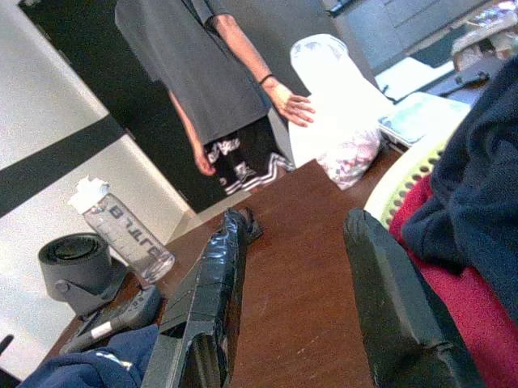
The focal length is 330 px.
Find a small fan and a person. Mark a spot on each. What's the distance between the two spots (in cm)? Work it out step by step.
Small fan: pixel (78, 267), depth ≈ 66.8 cm
Person: pixel (201, 73), depth ≈ 108.6 cm
Offset across the image ≈ 57.4 cm
Depth offset = 108.6 - 66.8 = 41.8 cm
Distance = √(offset across the image² + depth offset²) = √(57.4² + 41.8²) = 71.0 cm
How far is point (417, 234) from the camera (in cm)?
19.7
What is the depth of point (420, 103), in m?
0.507
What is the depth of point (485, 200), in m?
0.157
